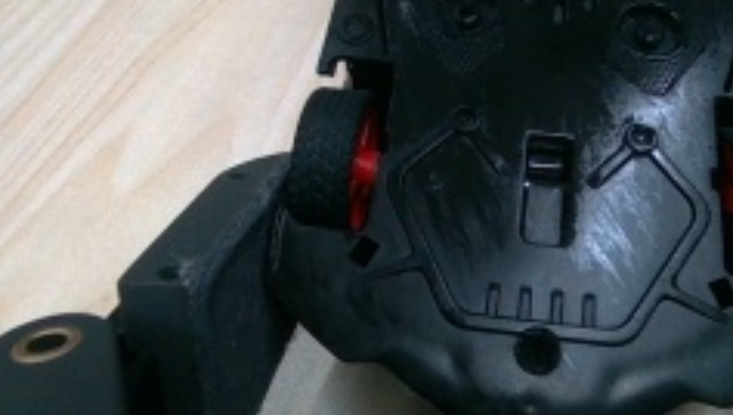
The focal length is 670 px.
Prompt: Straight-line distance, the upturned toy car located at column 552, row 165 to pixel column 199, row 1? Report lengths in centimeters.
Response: Looks like 12 cm.

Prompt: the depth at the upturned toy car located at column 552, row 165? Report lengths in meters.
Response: Maybe 0.08 m.

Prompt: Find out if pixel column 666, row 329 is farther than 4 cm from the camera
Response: Yes

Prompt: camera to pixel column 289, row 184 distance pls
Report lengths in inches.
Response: That's 3 in.

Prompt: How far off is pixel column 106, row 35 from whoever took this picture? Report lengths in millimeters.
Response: 170 mm or so.

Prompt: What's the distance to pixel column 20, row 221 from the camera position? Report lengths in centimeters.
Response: Estimated at 15 cm.

